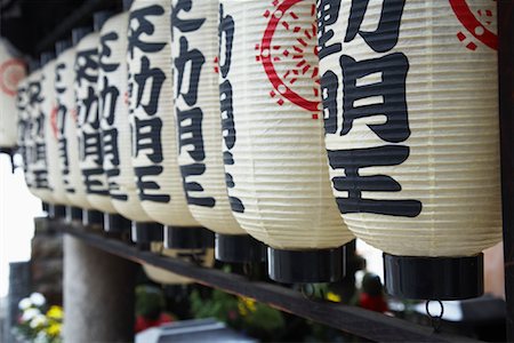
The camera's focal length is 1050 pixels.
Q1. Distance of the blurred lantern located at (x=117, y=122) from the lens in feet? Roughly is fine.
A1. 9 ft.

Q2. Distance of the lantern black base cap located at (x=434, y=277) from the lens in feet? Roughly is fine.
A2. 5 ft.

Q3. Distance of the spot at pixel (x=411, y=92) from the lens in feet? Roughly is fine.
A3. 5 ft.

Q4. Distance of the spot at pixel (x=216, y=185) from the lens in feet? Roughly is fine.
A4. 7 ft.

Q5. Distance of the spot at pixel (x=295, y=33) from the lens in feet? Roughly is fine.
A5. 6 ft.

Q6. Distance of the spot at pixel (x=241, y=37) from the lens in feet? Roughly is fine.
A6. 6 ft.

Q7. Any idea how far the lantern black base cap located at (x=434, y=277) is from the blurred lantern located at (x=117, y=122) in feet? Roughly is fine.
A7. 4 ft.

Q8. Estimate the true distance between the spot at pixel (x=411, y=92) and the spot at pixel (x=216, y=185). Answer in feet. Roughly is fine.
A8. 2 ft.

